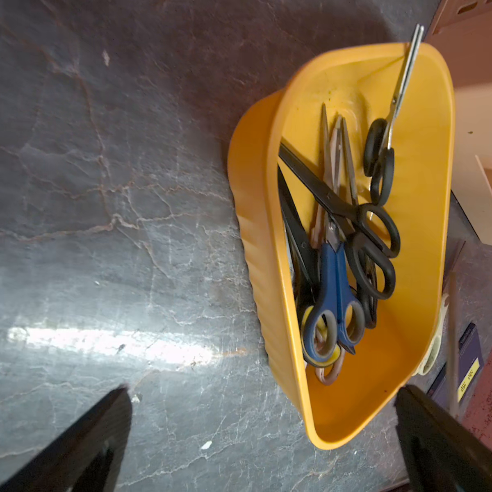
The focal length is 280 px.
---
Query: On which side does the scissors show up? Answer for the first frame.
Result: Right
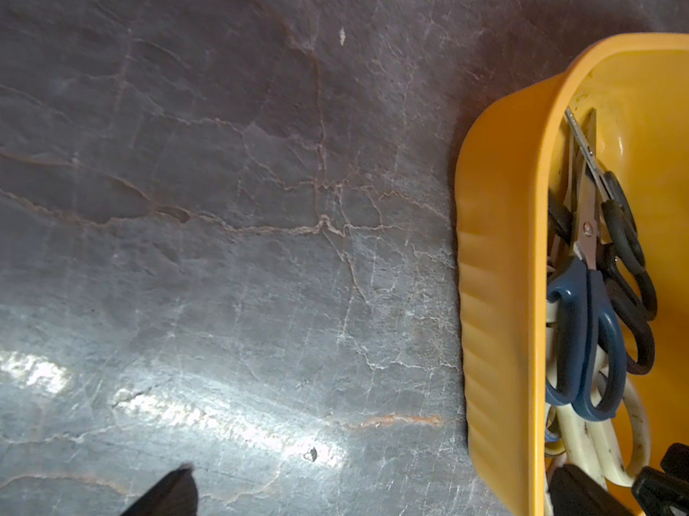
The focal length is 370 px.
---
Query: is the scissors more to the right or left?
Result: Right
